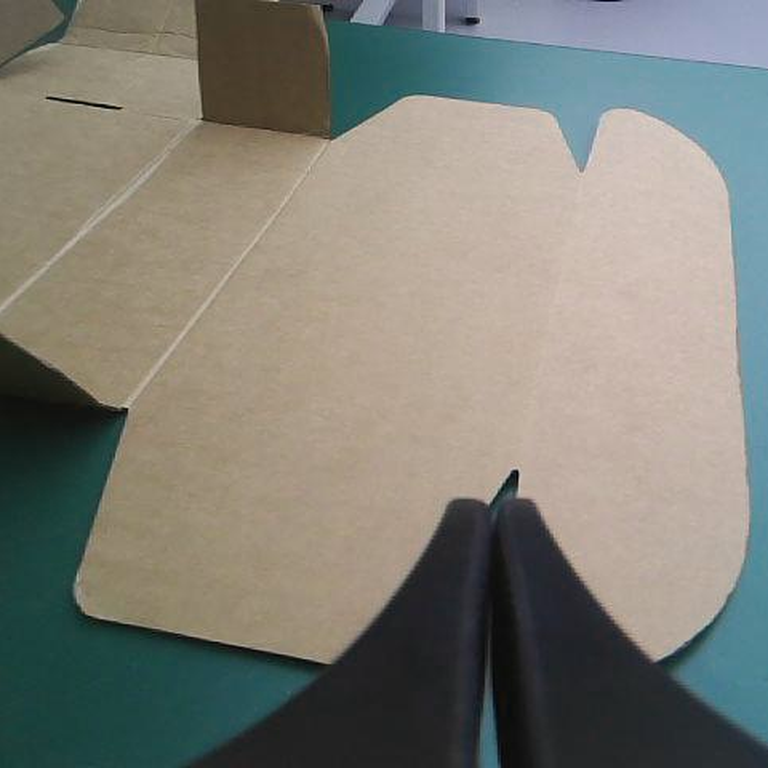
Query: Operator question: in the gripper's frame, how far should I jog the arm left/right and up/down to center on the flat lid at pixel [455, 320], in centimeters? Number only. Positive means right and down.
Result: (-2, 6)
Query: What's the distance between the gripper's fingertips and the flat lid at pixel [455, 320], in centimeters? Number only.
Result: 30
